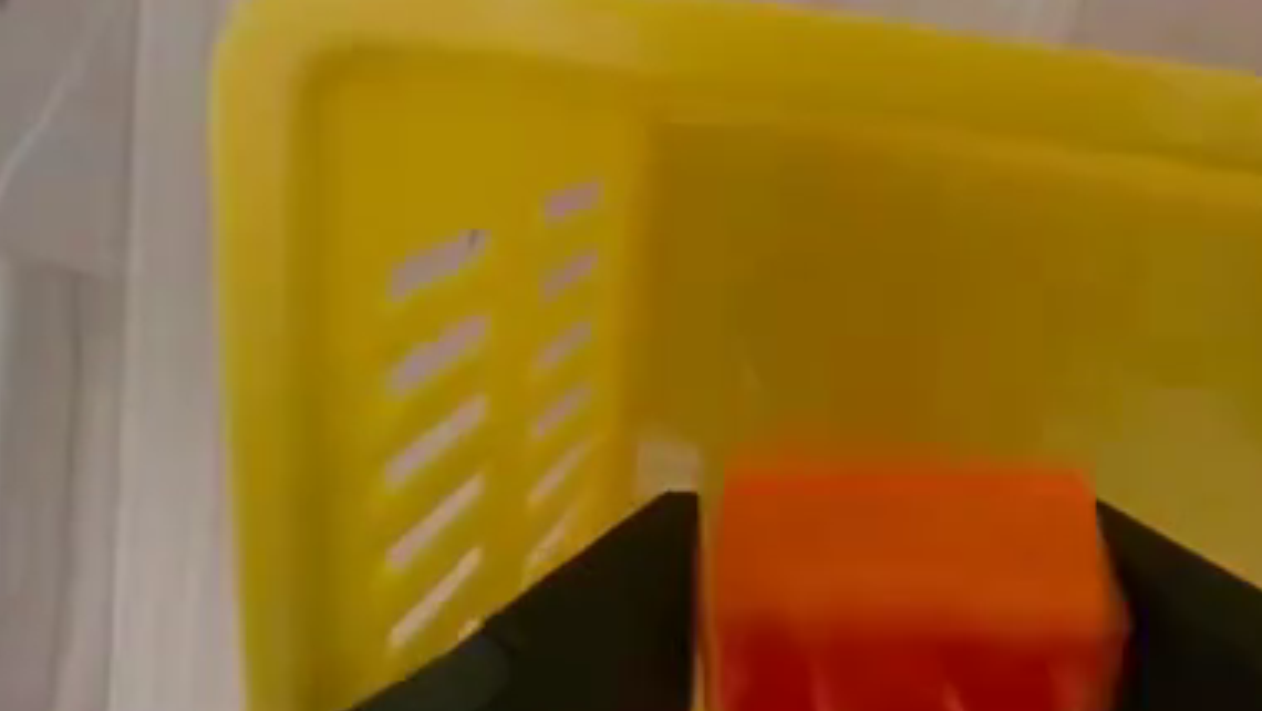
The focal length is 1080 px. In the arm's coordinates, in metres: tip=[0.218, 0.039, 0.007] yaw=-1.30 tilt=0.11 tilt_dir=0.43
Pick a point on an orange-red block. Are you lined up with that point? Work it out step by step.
Orange-red block: at (904, 626)
Where the gripper would land: (886, 546)
Gap right in the image ≈ -0.001 m
Gap up in the image ≈ 0.005 m, ignoring height (the point only appears below the landing spot because of the viewpoint)
Image right, in the arm's axes = (cos(yaw), sin(yaw)) = (cos(-1.30), sin(-1.30)) = (0.267, -0.964)
Image up, in the arm's axes = (-sin(yaw), cos(yaw)) = (0.964, 0.267)
Move = gap right × image right + gap up × image up = -0.001 × (0.267, -0.964) + 0.005 × (0.964, 0.267) = (0.005, 0.002) m
Target = tip + move = (0.218, 0.039) + (0.005, 0.002) = (0.223, 0.041) m
Distance to move = √(0.005² + 0.002²) = 0.005 m
Lined up (within 0.02 m)? 0.005 < 0.02, so yes
